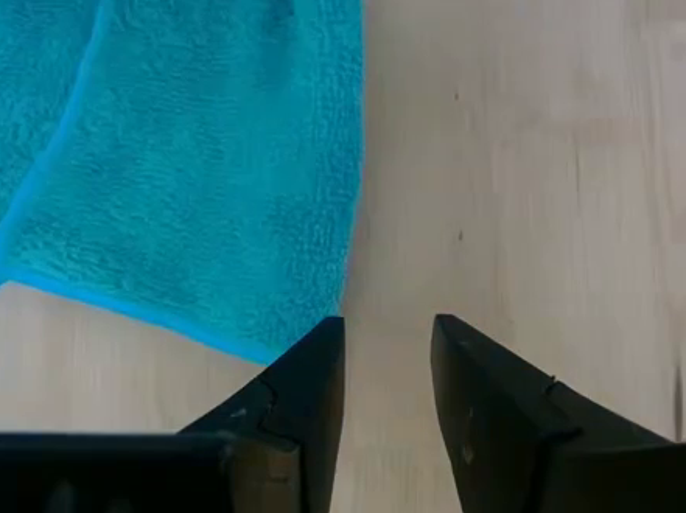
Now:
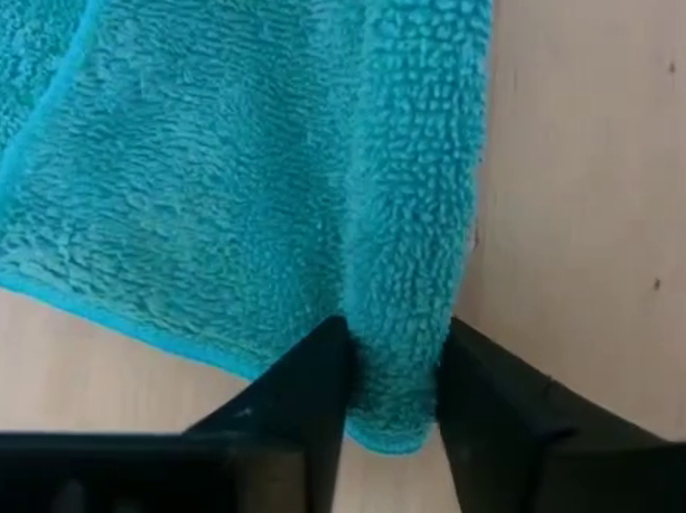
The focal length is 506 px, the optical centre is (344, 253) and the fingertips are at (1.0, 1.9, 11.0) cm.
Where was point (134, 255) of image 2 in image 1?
[114, 251]
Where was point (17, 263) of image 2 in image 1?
[28, 261]
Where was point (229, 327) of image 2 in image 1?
[180, 296]
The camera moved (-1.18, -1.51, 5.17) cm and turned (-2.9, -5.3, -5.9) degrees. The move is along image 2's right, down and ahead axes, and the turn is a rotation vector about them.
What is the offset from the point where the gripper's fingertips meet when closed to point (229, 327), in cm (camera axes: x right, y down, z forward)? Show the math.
In image 1: (180, 296)
Lens distortion: small
With the camera's turn undone = (180, 296) rotated by (2.9, 5.3, 5.9) degrees = (228, 255)
Parallax in y = 255 - 327 = -72 px
Pixels from centre = 255 - 253 = 2 px
Depth = (focal length * move down - pixels from centre * move ahead) / parallax = (506 * (-1.51) - 2 * 5.17) / (-72) = (-764.06 - 10.34) / (-72) = -774.4 / (-72) = 10.8 cm
Right of the camera = (x - centre x) * depth / focal length = (229 - 344) * 10.8 / 506 = -2.5 cm
Down from the camera = (y - centre y) * depth / focal length = (327 - 253) * 10.8 / 506 = 1.6 cm
From the fingertips = (right, down, depth) - fingertips = (-2.5, 1.6, 10.8) - (1.0, 1.9, 11.0) = (-3.5, -0.3, -0.2) cm
Between the fingers? maybe
